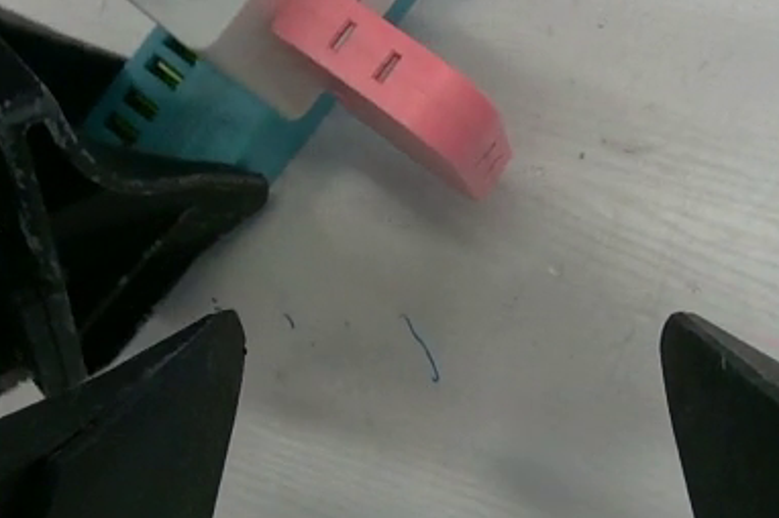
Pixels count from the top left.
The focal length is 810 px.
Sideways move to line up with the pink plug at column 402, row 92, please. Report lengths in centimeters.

1.1 centimeters to the left

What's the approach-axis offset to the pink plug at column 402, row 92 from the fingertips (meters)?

about 0.050 meters

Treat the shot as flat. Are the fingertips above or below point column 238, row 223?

below

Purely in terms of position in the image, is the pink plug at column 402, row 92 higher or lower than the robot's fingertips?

higher

